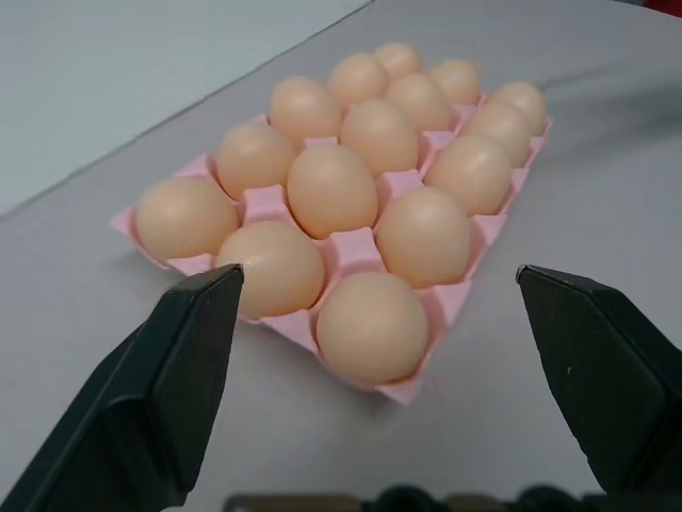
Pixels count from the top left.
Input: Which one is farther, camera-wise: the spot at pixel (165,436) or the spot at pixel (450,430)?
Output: Probably the spot at pixel (450,430).
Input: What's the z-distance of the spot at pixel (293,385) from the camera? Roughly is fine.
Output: About 156 millimeters from the camera.
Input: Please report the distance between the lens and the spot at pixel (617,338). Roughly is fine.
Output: Somewhere near 68 millimeters.
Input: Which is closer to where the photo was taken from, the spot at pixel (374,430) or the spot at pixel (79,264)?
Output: The spot at pixel (374,430) is closer to the camera.
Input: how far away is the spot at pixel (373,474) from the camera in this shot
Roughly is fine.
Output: It's about 137 millimeters away.
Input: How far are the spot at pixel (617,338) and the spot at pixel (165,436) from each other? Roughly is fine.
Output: That's roughly 73 millimeters.
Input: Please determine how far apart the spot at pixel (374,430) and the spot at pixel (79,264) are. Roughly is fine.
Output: roughly 144 millimeters
